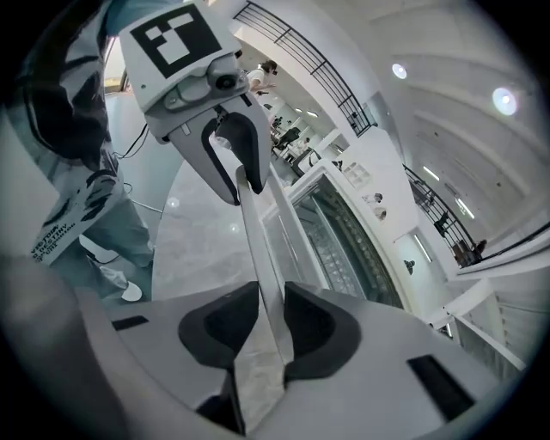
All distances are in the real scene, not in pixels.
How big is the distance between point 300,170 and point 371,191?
250.5 cm

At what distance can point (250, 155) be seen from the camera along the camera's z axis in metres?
0.150

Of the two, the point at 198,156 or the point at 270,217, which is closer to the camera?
the point at 198,156

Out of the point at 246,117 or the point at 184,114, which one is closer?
the point at 184,114

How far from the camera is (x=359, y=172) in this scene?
12.605ft

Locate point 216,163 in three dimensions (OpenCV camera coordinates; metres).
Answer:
(-0.056, -0.053, 0.115)

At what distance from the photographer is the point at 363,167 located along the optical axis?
12.424 ft

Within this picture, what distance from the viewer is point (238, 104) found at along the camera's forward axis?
103 millimetres

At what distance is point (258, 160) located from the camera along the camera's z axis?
13.9 centimetres

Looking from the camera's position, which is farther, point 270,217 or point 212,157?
point 270,217

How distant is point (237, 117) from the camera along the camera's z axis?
0.380ft

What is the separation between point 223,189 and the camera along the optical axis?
12.7 cm

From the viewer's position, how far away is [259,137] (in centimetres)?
12.9

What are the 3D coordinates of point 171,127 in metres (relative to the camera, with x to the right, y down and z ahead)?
(-0.090, -0.080, 0.083)

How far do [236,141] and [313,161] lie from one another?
15.973 ft

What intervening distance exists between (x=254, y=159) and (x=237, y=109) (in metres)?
0.056

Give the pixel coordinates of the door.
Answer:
(297, 235)

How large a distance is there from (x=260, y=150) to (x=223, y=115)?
5.6 centimetres
